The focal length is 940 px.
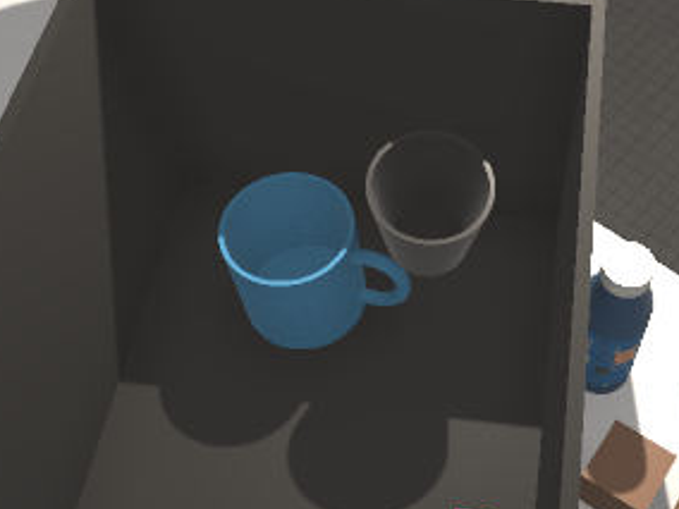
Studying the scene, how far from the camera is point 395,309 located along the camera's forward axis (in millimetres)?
665

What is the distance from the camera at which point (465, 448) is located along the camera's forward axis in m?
0.606

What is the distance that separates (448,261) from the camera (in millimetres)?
576

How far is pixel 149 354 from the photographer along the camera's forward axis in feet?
2.193

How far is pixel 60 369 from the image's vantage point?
577mm

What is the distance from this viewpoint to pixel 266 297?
598 mm

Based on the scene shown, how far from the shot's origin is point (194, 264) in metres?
0.703

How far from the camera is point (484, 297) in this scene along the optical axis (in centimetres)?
66.2

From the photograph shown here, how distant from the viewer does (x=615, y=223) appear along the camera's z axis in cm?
155.9
